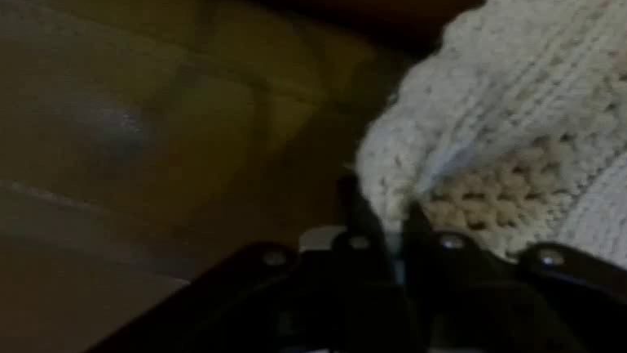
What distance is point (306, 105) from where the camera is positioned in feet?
0.73

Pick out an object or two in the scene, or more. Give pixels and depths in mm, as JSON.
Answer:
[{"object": "white blanket", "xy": [611, 113], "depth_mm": 187}]

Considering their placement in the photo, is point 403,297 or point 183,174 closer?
point 403,297

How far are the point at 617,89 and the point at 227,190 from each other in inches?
5.20

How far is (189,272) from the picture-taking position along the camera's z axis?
0.24m

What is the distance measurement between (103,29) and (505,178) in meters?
0.14

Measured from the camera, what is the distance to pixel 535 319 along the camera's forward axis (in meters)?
0.10

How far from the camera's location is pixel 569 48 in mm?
182

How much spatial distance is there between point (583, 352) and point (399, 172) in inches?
2.75

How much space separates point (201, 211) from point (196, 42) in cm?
6.3

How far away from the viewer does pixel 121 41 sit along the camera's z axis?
0.21 meters

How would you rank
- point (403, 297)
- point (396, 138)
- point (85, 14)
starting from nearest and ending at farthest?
point (403, 297) → point (396, 138) → point (85, 14)

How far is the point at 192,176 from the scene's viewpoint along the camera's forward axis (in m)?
0.22

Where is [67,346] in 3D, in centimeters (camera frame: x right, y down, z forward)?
(-32.2, 22.2, 76.7)

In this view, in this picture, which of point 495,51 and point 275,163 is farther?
point 275,163

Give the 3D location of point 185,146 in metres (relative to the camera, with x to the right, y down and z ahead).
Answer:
(-0.047, -0.011, 0.217)

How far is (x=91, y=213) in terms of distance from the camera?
0.742 feet

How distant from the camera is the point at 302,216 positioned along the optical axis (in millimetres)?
227
